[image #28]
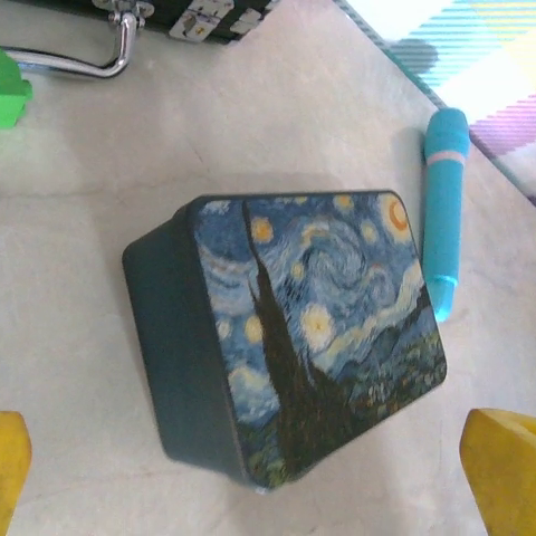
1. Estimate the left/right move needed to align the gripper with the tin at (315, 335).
Something like 4 cm to the right.
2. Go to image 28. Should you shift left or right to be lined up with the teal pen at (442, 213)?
From what I can see, right.
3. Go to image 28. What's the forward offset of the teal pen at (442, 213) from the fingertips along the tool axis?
Around 34 cm to go.
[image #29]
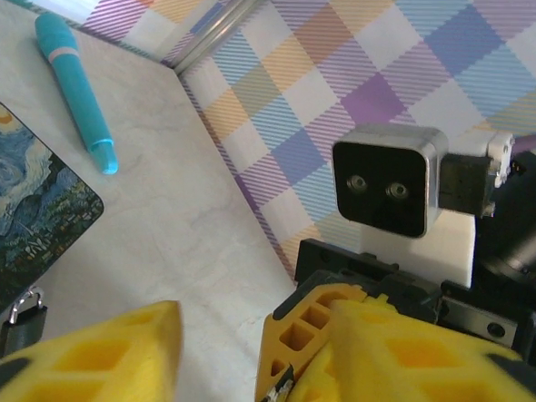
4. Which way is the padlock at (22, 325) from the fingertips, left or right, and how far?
Roughly 16 cm to the left for the padlock at (22, 325).
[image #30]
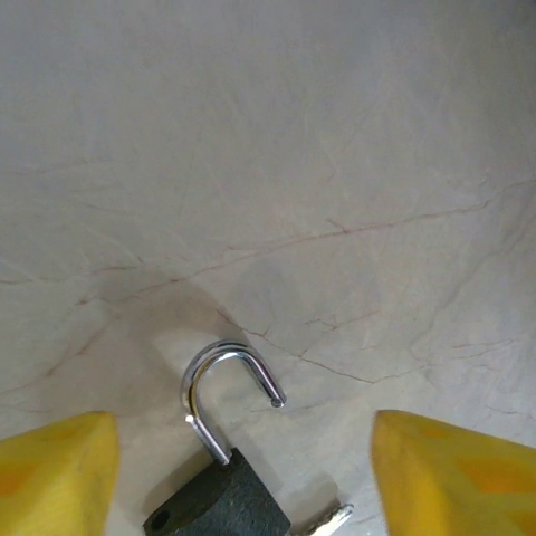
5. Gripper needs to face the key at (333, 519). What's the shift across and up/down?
3 cm to the right and 6 cm down, roughly.
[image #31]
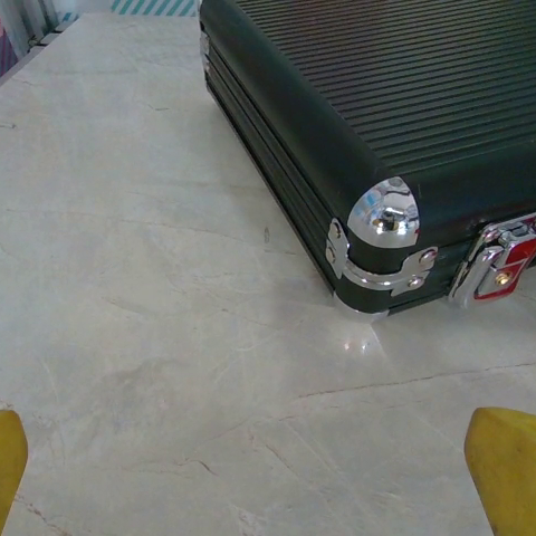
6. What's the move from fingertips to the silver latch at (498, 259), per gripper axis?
Roughly 8 cm to the right, 1 cm up and 6 cm forward.
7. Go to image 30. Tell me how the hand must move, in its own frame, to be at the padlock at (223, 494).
The move is 1 cm to the left, 3 cm down and 1 cm forward.
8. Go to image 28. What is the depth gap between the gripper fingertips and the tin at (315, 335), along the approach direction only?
Roughly 11 cm.
